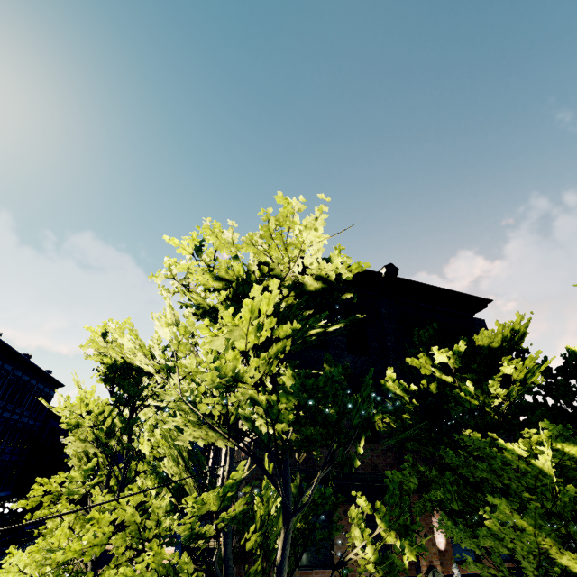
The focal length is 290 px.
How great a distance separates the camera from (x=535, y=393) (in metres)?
10.2

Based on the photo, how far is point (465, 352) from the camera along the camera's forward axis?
7.83 meters

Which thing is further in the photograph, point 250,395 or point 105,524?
point 105,524

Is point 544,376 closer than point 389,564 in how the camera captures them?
No

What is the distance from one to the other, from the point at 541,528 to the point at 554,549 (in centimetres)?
39

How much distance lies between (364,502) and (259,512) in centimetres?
185

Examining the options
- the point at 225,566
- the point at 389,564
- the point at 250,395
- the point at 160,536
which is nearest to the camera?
the point at 250,395

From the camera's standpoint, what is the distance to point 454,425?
29.4 feet

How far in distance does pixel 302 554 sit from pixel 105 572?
322 centimetres

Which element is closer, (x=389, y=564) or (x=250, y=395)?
(x=250, y=395)

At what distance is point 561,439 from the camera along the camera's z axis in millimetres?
5562

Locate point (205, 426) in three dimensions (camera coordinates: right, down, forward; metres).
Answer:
(-1.38, 2.29, 4.78)

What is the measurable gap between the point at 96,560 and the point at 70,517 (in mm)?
2925

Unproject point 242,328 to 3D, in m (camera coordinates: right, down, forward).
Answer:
(-0.50, 0.43, 3.10)

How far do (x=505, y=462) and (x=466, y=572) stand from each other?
5.72 m

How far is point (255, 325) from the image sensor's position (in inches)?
125

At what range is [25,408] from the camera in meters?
26.4

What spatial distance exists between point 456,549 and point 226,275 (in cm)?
1374

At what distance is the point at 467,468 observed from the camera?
253 inches

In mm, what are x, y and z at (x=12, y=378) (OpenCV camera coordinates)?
(-22598, 7336, 23594)

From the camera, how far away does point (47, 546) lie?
22.5ft

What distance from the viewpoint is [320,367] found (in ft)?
34.1

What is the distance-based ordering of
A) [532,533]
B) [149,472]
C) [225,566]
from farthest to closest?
1. [149,472]
2. [532,533]
3. [225,566]
